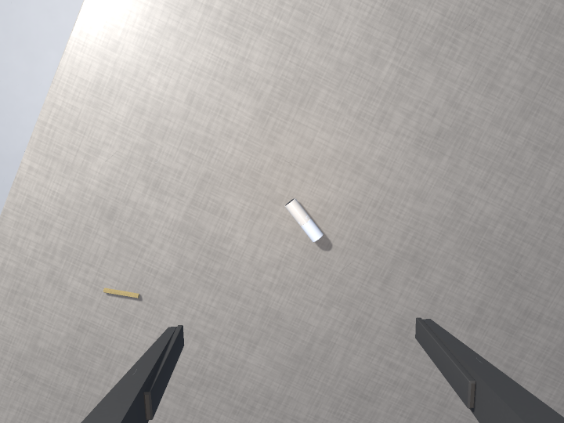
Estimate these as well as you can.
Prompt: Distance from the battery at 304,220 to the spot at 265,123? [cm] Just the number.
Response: 11.1

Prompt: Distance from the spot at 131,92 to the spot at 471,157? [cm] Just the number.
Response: 36.6

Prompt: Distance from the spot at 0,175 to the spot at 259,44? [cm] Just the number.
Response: 115.3

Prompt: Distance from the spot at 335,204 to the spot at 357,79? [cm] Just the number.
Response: 13.3

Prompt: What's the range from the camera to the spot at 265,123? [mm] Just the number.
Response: 435

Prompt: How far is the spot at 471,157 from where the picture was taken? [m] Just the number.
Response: 0.437

